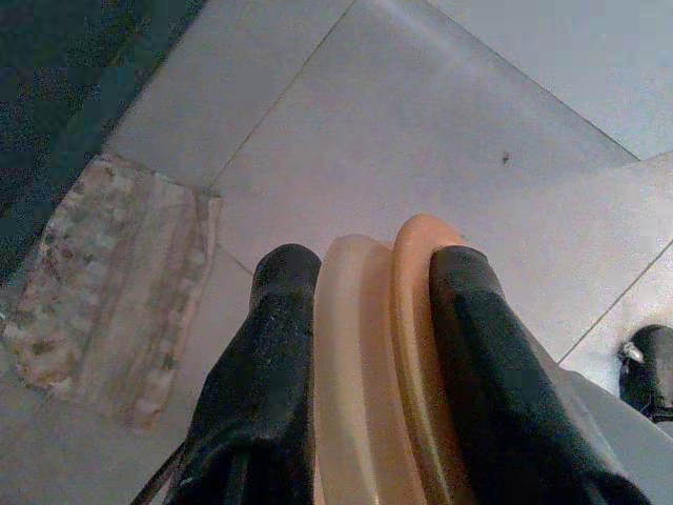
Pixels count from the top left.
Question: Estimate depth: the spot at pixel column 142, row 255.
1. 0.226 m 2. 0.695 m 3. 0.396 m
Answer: 2.

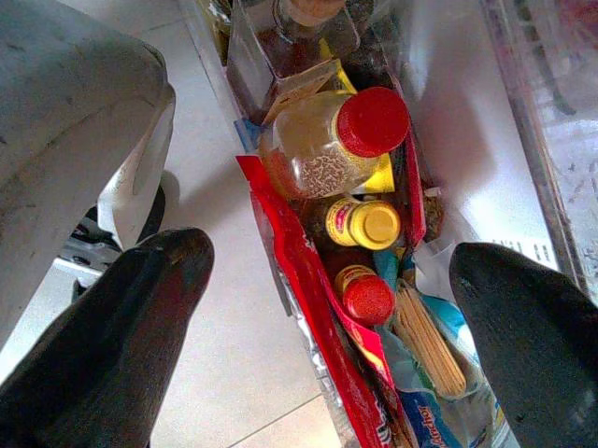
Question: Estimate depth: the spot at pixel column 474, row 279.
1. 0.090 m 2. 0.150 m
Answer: 1.

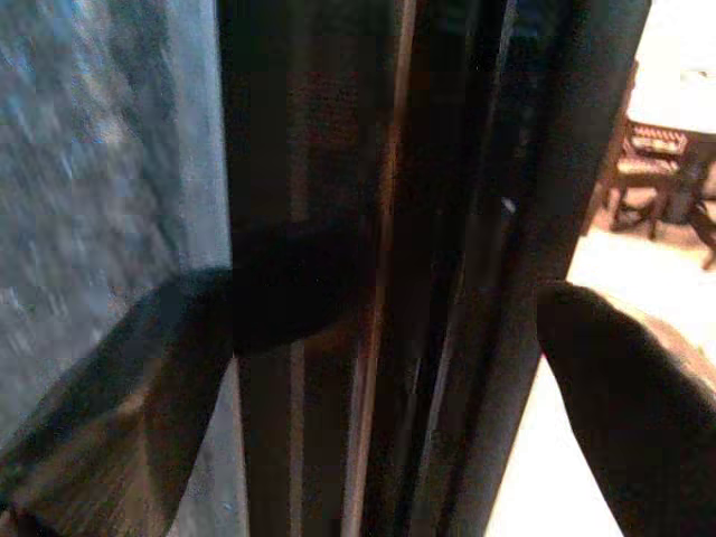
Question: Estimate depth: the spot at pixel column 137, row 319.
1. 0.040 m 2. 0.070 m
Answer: 2.

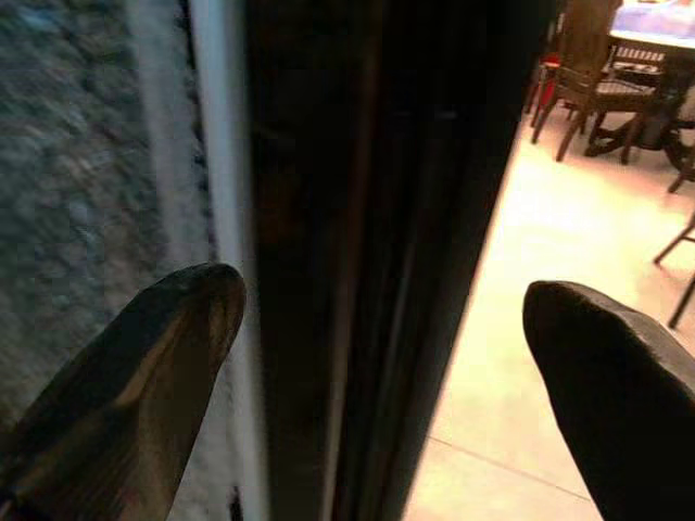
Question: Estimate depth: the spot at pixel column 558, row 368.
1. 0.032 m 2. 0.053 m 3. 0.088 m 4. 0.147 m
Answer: 3.

